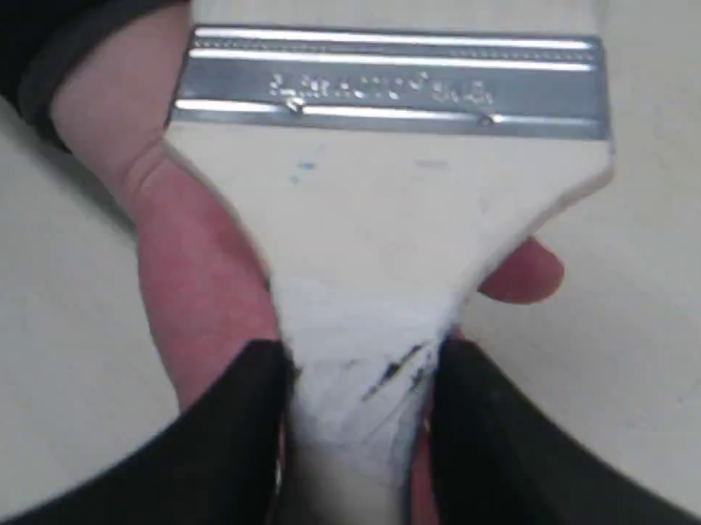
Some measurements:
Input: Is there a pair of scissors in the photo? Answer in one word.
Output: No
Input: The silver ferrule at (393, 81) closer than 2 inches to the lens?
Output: Nope
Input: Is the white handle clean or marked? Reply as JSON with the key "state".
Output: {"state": "marked"}
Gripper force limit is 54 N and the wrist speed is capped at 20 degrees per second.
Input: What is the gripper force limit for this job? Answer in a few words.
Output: 54 N
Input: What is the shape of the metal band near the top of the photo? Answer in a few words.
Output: A long, flat rectangle
